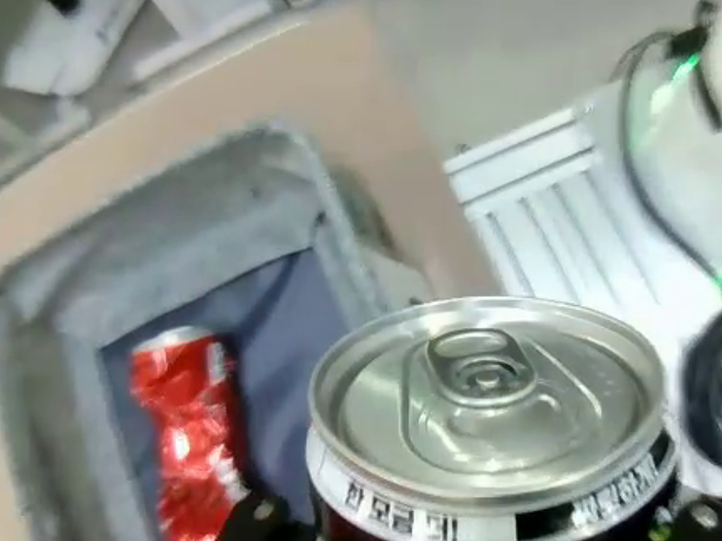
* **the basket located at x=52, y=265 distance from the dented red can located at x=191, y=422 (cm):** 13
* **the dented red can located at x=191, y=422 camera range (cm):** 30
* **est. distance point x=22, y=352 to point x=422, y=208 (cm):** 26
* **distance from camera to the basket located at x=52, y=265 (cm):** 33
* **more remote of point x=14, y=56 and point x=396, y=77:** point x=14, y=56
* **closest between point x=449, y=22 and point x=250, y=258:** point x=250, y=258
